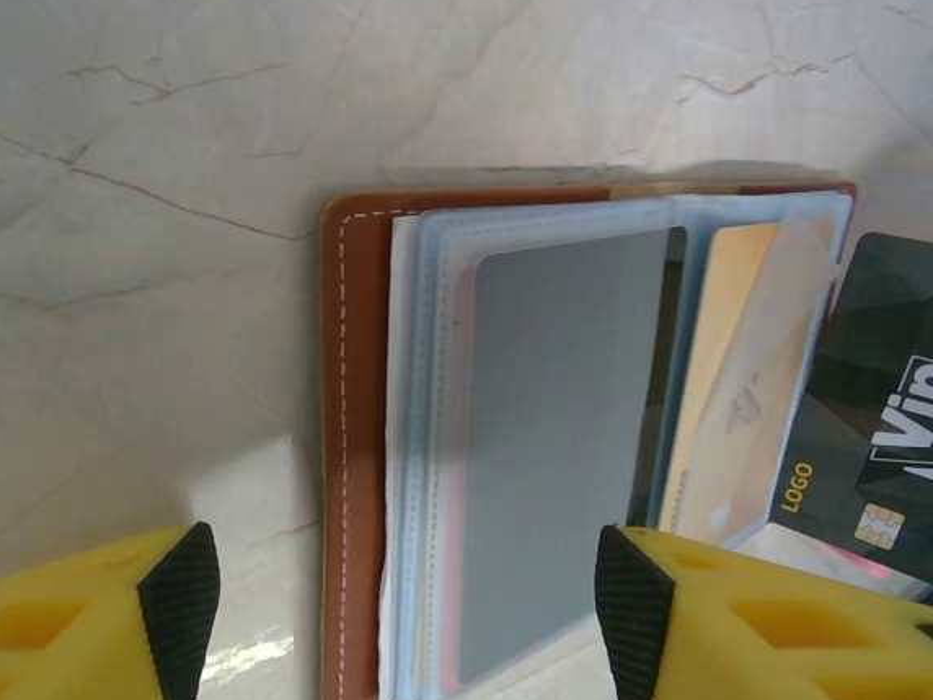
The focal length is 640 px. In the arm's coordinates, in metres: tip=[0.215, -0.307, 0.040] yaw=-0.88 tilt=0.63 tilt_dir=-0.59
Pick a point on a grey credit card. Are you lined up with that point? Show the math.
Grey credit card: at (566, 416)
Spot straight below the gripper: (358, 517)
Offset right in the picture: about 0.040 m
Offset up in the picture: about 0.010 m
Picture right, in the arm's axes = (cos(yaw), sin(yaw)) = (cos(-0.88), sin(-0.88)) = (0.637, -0.771)
Picture up, in the arm's axes = (-sin(yaw), cos(yaw)) = (0.771, 0.637)
Move = offset right * picture right + offset up * picture up = 0.040 * (0.637, -0.771) + 0.010 * (0.771, 0.637) = (0.033, -0.024) m
Target = tip + move = (0.215, -0.307) + (0.033, -0.024) = (0.248, -0.331) m
Length of the move = sqrt(0.033^2 + (-0.024)^2) = 0.041 m
Lined up (within 0.02 m)? 0.041 >= 0.02, so no
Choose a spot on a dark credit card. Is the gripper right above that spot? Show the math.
Dark credit card: at (876, 416)
Spot straight below the gripper: (358, 517)
Offset right in the picture: about 0.141 m
Offset up in the picture: about -0.011 m, ignoring height (the point only appears above the landing spot because of the viewpoint)
Picture right, in the arm's axes = (cos(yaw), sin(yaw)) = (cos(-0.88), sin(-0.88)) = (0.637, -0.771)
Picture up, in the arm's axes = (-sin(yaw), cos(yaw)) = (0.771, 0.637)
Move = offset right * picture right + offset up * picture up = 0.141 * (0.637, -0.771) + (-0.011) * (0.771, 0.637) = (0.081, -0.116) m
Target = tip + move = (0.215, -0.307) + (0.081, -0.116) = (0.296, -0.423) m
Length of the move = sqrt(0.081^2 + (-0.116)^2) = 0.141 m
Lined up (within 0.02 m)? 0.141 >= 0.02, so no
